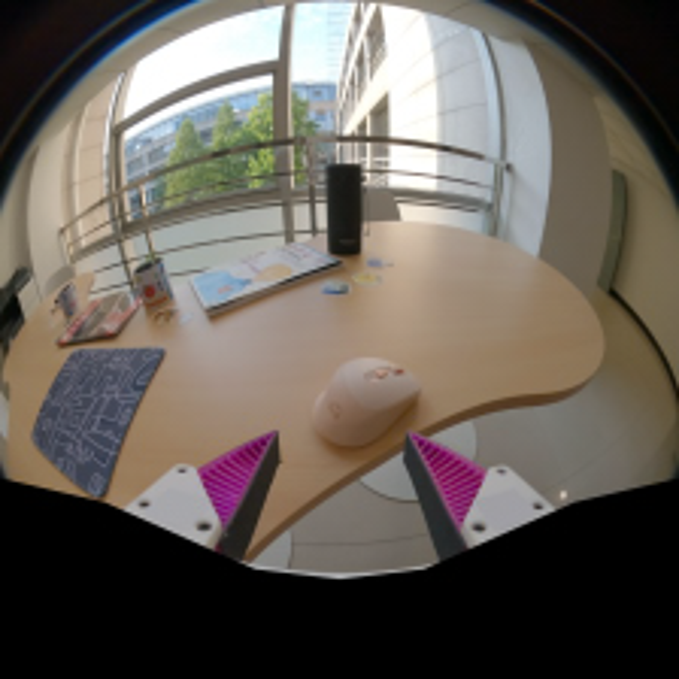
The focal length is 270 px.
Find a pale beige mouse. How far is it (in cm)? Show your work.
Pixel: (365, 398)
Edges: (335, 373), (389, 427)
Apparent span = √((389 - 335)² + (427 - 373)²) = 76 px
Actual span ≈ 6.8 cm
Distance from the camera = focal length · actual span / apparent span = 270 · 6.8 / 76 = 24.2 cm
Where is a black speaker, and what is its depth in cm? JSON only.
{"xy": [344, 183], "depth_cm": 49.6}
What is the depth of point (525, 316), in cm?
39.1
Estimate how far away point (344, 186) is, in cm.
50.0
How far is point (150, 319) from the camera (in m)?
0.40
